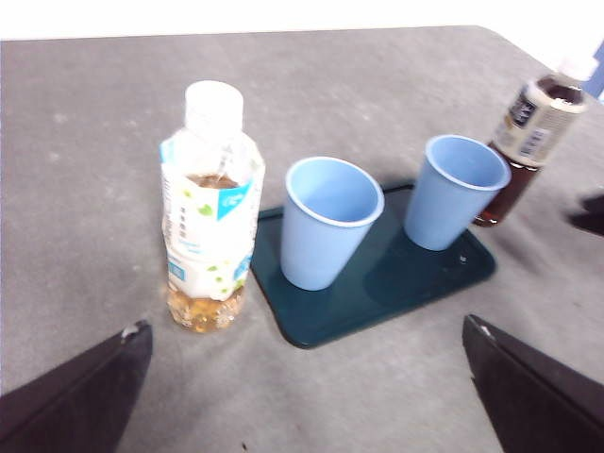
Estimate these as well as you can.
1. i need the depth for the spot at pixel column 501, row 307
a) 79 cm b) 46 cm
b) 46 cm
2. i need the depth for the spot at pixel column 454, row 220
a) 44 cm b) 77 cm
a) 44 cm
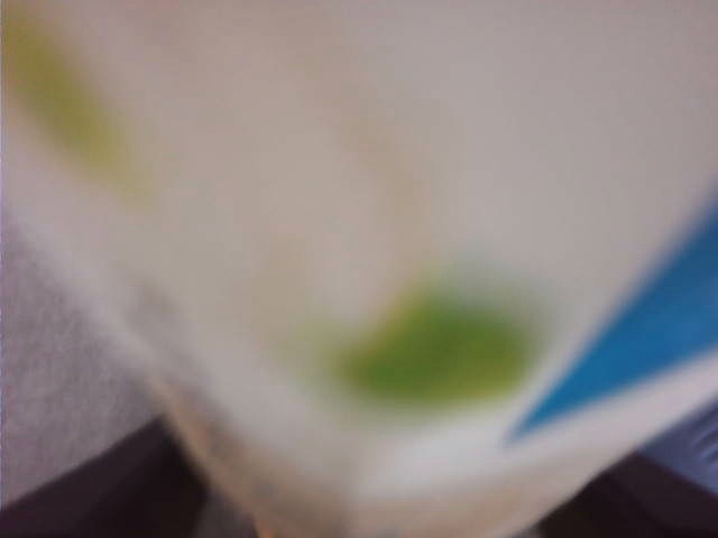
3. i need the depth for the spot at pixel column 159, row 441
a) 17 cm b) 32 cm c) 10 cm d) 58 cm
c) 10 cm
4. i need the depth for the spot at pixel column 377, row 398
a) 13 cm b) 7 cm
a) 13 cm
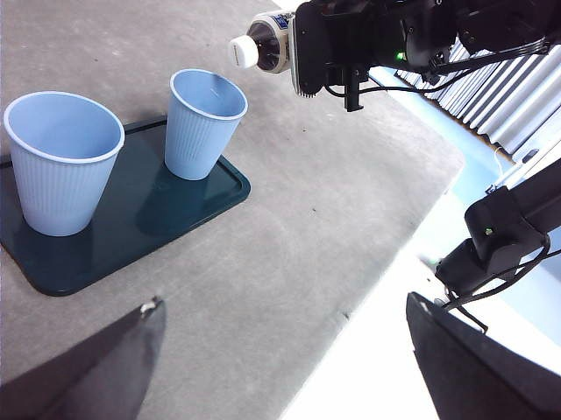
5. i need the depth for the spot at pixel column 145, row 45
a) 28 cm b) 64 cm c) 42 cm
b) 64 cm
6. i need the depth for the spot at pixel column 412, row 178
a) 74 cm b) 41 cm
a) 74 cm
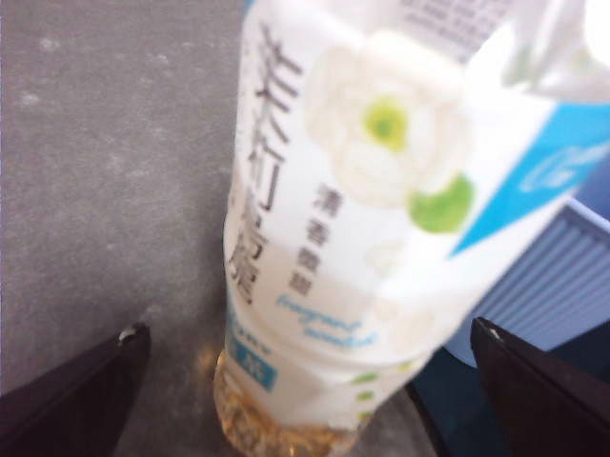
7. i need the depth for the spot at pixel column 448, row 339
a) 40 cm b) 78 cm c) 11 cm d) 21 cm
d) 21 cm
8. i need the depth for the spot at pixel column 171, row 125
a) 29 cm b) 61 cm
a) 29 cm
